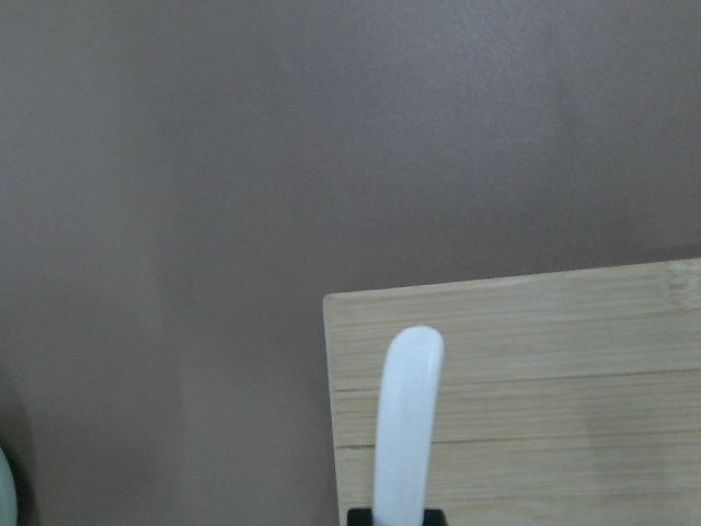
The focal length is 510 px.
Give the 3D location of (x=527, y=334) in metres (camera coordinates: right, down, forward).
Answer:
(0.071, 0.030, 0.204)

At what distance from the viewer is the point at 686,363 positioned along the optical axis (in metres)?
0.194

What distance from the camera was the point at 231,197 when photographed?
248 mm

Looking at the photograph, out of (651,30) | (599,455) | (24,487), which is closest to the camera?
(599,455)

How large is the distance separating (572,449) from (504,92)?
0.156m

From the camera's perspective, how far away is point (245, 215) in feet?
0.807

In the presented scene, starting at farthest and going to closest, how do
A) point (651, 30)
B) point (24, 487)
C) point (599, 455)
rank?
1. point (24, 487)
2. point (651, 30)
3. point (599, 455)

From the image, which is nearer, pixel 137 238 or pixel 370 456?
pixel 370 456

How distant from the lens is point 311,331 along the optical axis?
23.5 cm

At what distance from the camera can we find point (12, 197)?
268mm

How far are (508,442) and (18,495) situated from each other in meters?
0.239

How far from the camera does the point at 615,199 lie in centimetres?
22.0

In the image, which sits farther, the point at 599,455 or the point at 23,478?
the point at 23,478

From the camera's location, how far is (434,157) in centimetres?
23.4

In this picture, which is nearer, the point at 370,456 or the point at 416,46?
the point at 370,456

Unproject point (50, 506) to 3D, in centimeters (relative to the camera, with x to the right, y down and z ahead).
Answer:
(-14.8, 12.1, 24.9)

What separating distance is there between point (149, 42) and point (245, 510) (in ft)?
0.778

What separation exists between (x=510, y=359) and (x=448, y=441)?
0.041 meters

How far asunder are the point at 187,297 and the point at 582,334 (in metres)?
0.178

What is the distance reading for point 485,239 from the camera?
22.7cm

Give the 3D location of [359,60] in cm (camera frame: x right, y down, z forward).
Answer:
(0.4, -9.7, 24.4)

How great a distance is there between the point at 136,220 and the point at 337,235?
0.340ft

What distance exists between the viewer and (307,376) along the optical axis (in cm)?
23.4
